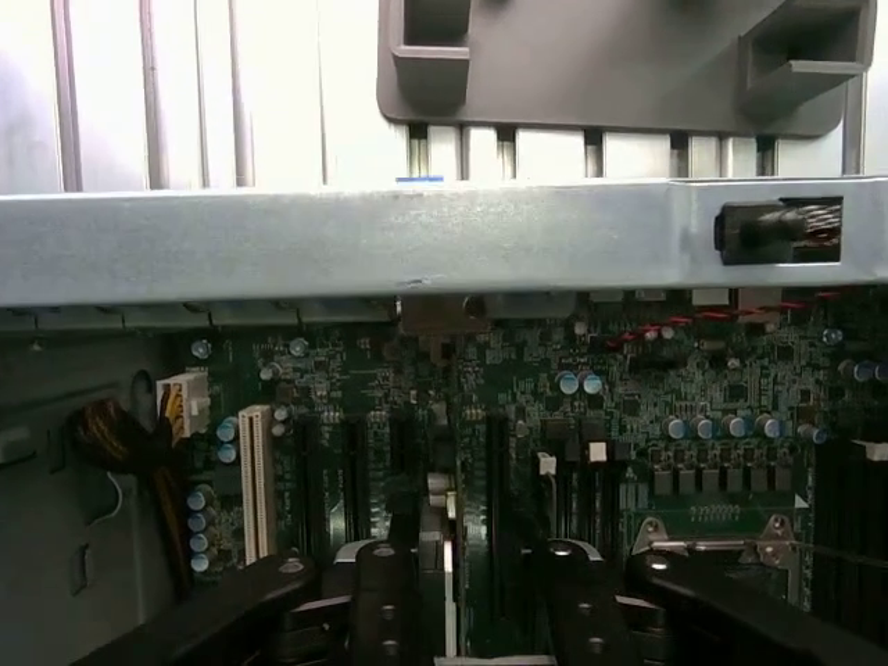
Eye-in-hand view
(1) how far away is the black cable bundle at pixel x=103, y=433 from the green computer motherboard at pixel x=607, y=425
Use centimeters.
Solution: 18.8 centimetres
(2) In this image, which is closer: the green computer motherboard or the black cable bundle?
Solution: The black cable bundle
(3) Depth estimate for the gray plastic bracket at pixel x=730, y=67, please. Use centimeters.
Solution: 24.1 centimetres
